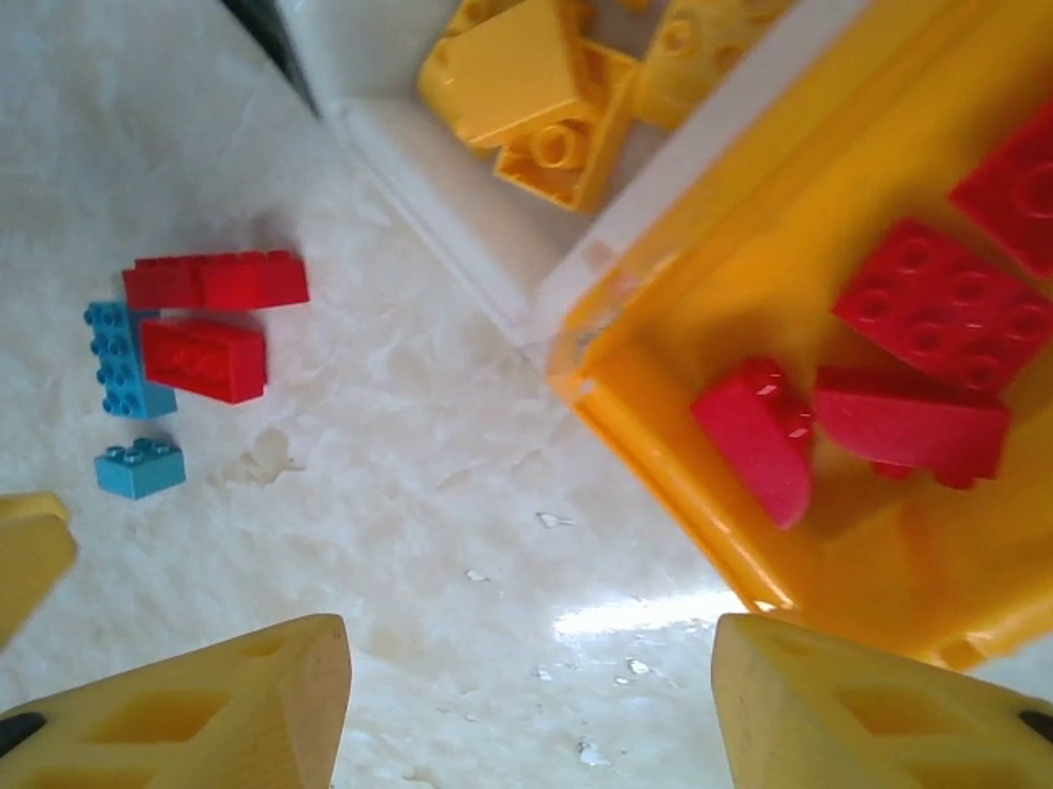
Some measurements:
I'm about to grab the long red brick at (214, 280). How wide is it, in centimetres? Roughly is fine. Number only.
3

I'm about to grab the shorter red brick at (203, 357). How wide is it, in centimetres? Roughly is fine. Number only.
4

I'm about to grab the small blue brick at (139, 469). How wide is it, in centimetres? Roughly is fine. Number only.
3

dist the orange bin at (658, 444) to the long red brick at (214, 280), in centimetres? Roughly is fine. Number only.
21

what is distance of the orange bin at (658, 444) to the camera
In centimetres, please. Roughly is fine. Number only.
20

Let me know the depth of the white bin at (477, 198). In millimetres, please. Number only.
220

